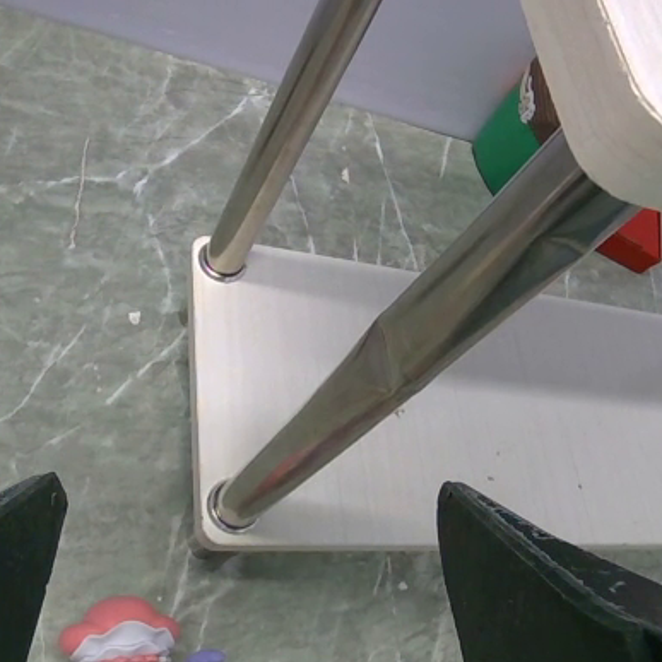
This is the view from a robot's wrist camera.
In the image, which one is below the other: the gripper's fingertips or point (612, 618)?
Point (612, 618) appears below the gripper's fingertips in the image.
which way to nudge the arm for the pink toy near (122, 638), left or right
Looks like left.
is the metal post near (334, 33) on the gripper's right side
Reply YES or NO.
YES
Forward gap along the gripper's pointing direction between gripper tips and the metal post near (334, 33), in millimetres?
215mm more.
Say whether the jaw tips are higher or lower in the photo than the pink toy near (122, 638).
The jaw tips are higher in the photo.
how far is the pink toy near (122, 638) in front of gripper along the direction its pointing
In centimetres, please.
Around 3.9cm forward.
